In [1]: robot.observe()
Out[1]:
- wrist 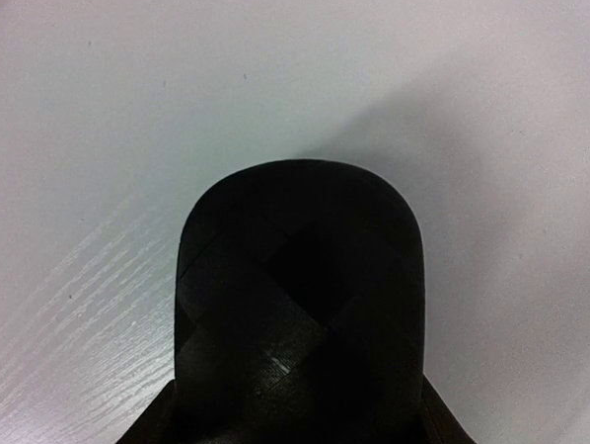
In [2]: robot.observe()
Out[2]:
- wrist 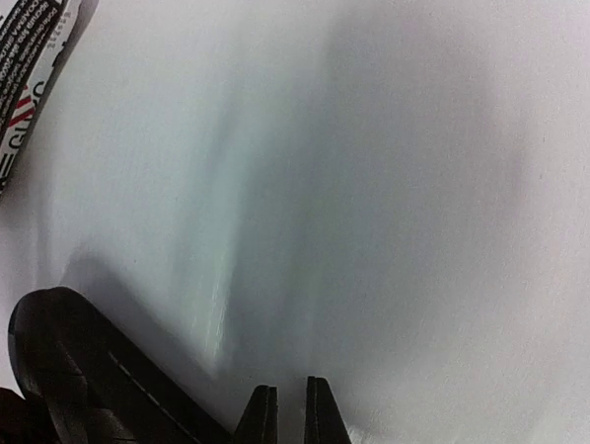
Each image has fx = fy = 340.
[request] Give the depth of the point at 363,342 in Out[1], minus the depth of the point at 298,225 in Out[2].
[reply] -2.6 cm
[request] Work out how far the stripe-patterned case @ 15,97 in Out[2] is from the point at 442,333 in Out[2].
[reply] 18.5 cm
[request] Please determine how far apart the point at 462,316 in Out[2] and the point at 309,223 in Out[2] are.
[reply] 5.0 cm
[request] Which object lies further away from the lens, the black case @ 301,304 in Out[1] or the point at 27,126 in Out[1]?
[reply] The point at 27,126 in Out[1]
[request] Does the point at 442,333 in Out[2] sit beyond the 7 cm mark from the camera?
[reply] Yes
